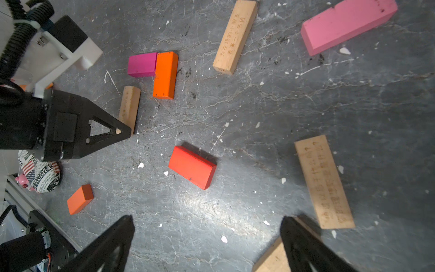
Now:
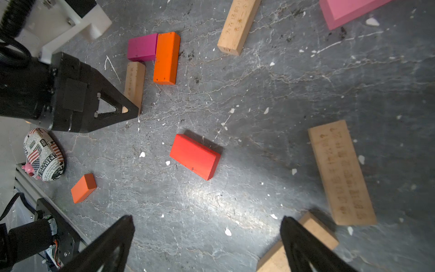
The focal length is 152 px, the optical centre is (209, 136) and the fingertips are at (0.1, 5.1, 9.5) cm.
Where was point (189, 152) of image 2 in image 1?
[187, 163]
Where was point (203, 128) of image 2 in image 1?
[200, 140]
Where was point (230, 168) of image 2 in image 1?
[226, 178]
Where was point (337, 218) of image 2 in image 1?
[321, 223]
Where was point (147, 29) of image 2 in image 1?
[147, 47]
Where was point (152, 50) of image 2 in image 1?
[151, 67]
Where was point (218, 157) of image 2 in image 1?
[214, 168]
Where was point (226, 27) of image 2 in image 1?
[220, 50]
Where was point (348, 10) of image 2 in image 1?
[325, 40]
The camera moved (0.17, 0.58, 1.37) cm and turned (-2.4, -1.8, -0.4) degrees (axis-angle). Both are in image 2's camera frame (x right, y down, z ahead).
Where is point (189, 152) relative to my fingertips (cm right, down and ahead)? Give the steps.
Same point in image 1: (187, 163)
Lens distortion: small
Corrected for the turn = (187, 163) rotated by (2.4, 1.8, 0.4) degrees = (192, 156)
Disparity in y = 156 - 152 = 4 px, too small to triangulate
Estimated depth ≈ 18.3 cm
Right of the camera = (x - centre x) × depth / focal length = (189 - 209) × 18.3 / 152 = -2.4 cm
Down from the camera = (y - centre y) × depth / focal length = (152 - 136) × 18.3 / 152 = 1.9 cm
Offset = (right, down, depth) - fingertips = (-2.4, 1.9, 18.3) - (0.1, 5.1, 9.5) = (-2.5, -3.2, 8.8) cm
If I closed now, would that point be between the fingertips? no
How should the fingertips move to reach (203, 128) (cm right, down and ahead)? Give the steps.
Same point in image 1: (200, 140)
Lens distortion: small
Corrected for the turn = (200, 140) rotated by (2.4, 1.8, 0.4) degrees = (205, 134)
Disparity in y = 134 - 128 = 6 px, too small to triangulate
Estimated depth ≈ 19.3 cm
Right of the camera = (x - centre x) × depth / focal length = (203 - 209) × 19.3 / 152 = -0.8 cm
Down from the camera = (y - centre y) × depth / focal length = (128 - 136) × 19.3 / 152 = -1.0 cm
Offset = (right, down, depth) - fingertips = (-0.8, -1.0, 19.3) - (0.1, 5.1, 9.5) = (-0.9, -6.1, 9.8) cm
If I closed now, would that point be between the fingertips? no
